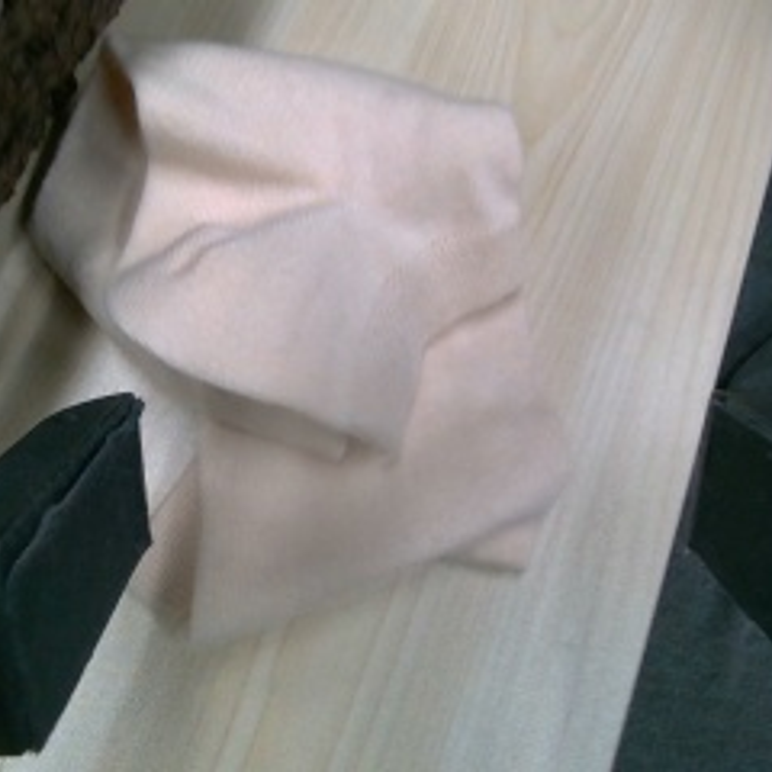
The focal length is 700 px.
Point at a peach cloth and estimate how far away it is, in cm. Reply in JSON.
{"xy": [278, 210], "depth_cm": 14.5}
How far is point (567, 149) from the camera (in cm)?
18.5
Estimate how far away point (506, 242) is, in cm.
17.1
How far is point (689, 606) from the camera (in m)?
0.24
